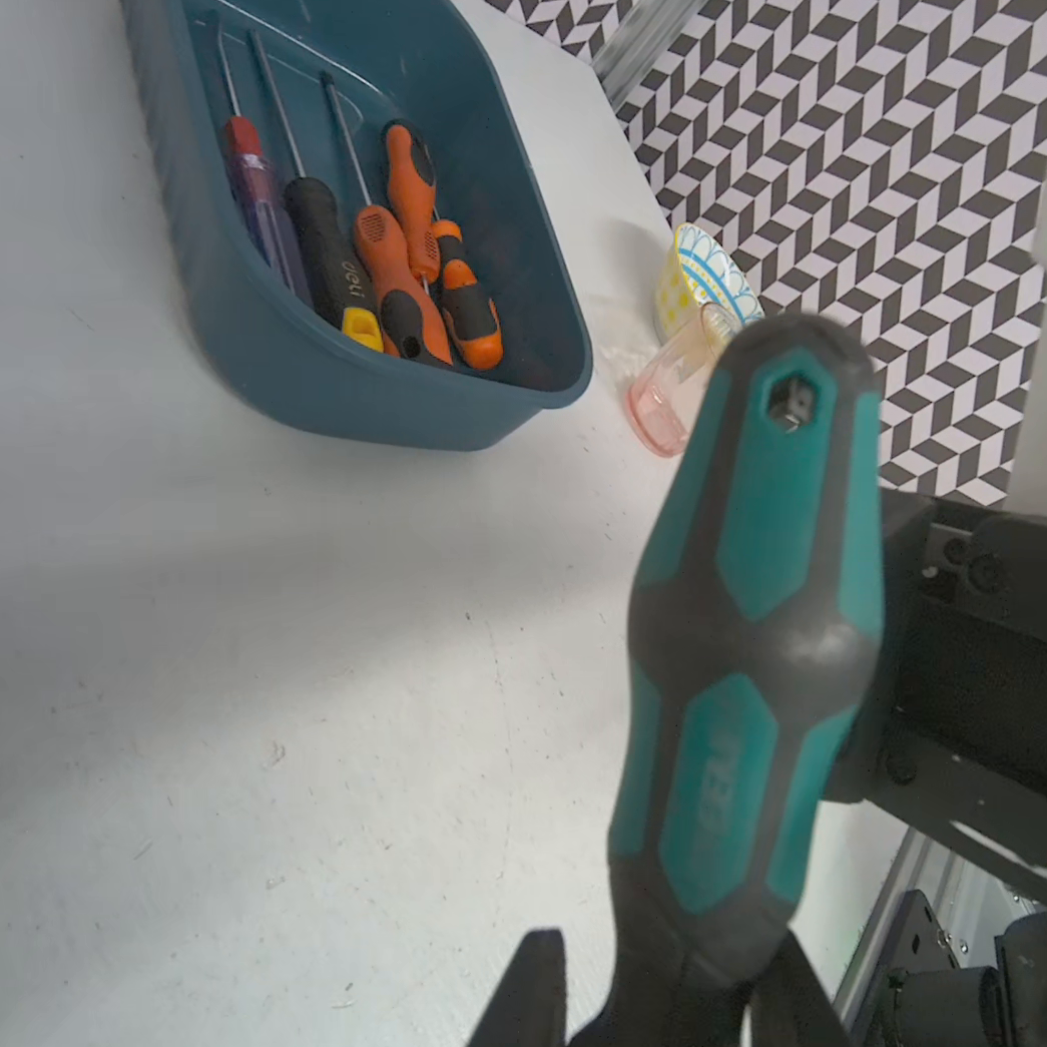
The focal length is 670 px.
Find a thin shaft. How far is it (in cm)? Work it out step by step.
Position in the image: (251, 31)
Endpoints: (250, 28), (303, 177)
Size in the image = sqrt((303 - 250)**2 + (177 - 28)**2) = 158 px
Real size ~ 8.0 cm
Distance = focal length * real size / size in the image = 670 * 8.0 / 158 = 33.9 cm
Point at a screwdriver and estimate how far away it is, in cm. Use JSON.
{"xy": [339, 286], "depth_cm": 28.5}
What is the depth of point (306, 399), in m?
0.246
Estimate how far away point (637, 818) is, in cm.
8.8
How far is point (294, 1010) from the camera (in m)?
0.196
